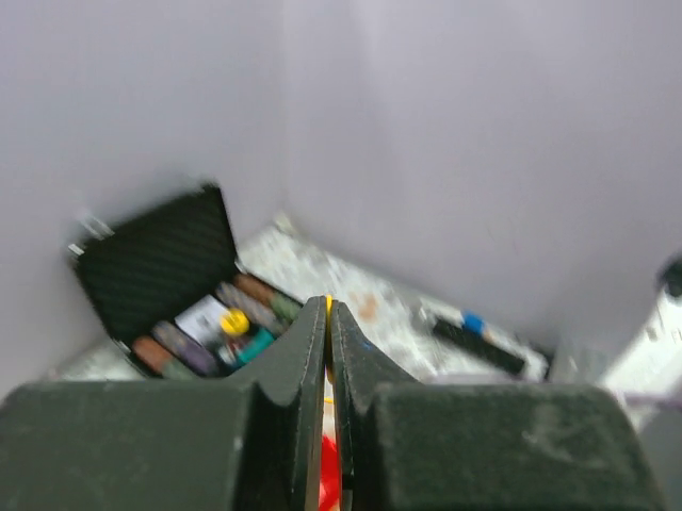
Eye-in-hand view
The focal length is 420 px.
Q1. What is the distance between the camera and the spot at pixel x=55, y=55?
[a] 0.309 m
[b] 0.540 m
[c] 0.942 m
A1. b

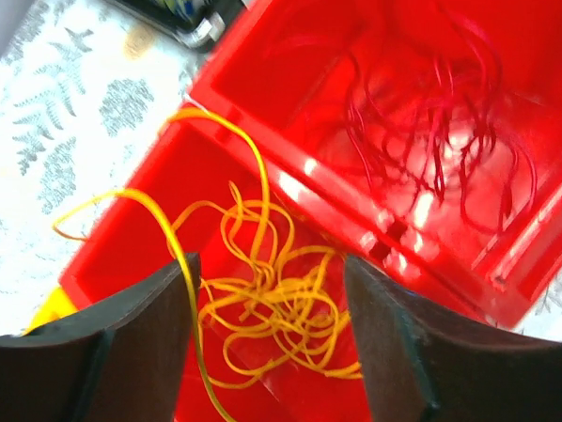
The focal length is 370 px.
Q2. What is the distance between the camera and the spot at pixel x=529, y=163?
[a] 0.324 m
[b] 0.190 m
A2. b

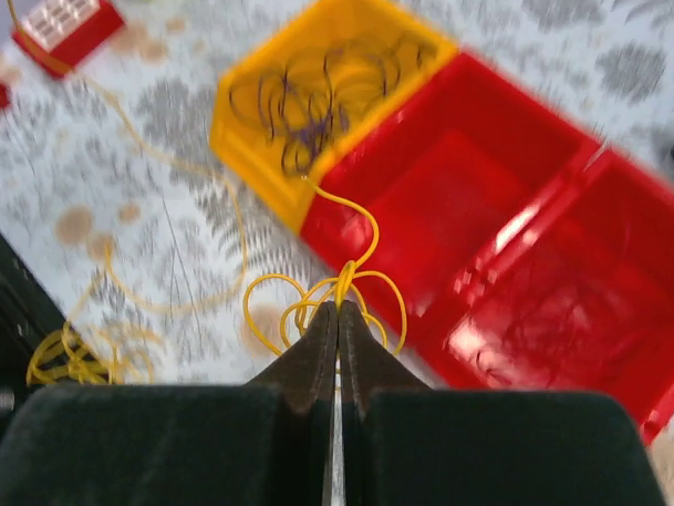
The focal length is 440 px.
Q3. What is the distance between the camera and the spot at pixel x=56, y=399?
[a] 0.015 m
[b] 0.034 m
[c] 0.007 m
[d] 0.003 m
A3. b

